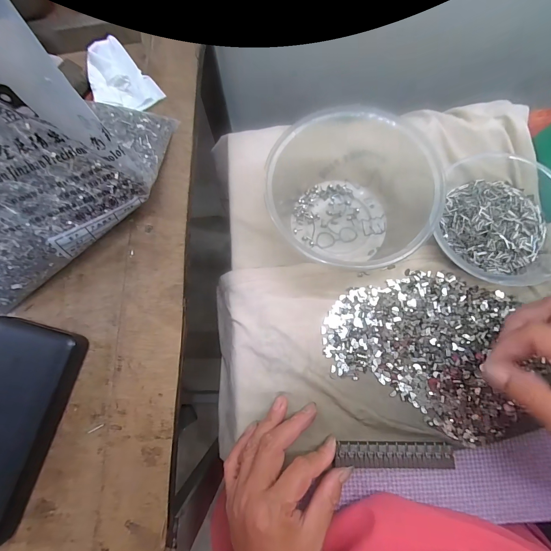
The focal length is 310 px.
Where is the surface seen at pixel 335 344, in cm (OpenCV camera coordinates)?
(5.6, 6.4, 28.7)

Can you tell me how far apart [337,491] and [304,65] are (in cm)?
61.2

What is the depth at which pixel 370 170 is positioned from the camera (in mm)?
333

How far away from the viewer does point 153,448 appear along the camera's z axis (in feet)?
0.82

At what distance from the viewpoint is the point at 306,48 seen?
529 mm

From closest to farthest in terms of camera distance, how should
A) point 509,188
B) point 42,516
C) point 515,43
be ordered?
point 42,516, point 509,188, point 515,43

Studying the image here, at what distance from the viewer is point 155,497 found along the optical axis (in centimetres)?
23.9

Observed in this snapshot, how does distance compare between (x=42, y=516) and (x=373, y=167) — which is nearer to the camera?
(x=42, y=516)

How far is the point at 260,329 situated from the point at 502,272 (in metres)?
0.22

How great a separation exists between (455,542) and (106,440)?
264mm

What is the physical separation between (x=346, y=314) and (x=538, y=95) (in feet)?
1.94

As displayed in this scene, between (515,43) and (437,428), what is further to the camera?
(515,43)

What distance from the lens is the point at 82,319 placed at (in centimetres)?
27.3

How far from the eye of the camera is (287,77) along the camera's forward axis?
54.8cm

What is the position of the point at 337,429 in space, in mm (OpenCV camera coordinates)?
(54, 135, 271)

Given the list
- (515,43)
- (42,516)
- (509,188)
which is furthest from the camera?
(515,43)

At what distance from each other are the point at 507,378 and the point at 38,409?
0.34 meters

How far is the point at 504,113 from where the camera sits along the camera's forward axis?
327mm

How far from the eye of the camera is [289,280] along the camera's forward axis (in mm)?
306

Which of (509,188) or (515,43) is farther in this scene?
(515,43)

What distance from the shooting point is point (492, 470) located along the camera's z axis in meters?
0.26

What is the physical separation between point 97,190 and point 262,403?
22.3 centimetres

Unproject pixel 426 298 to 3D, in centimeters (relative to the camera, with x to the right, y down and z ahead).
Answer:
(14.0, 2.1, 28.8)
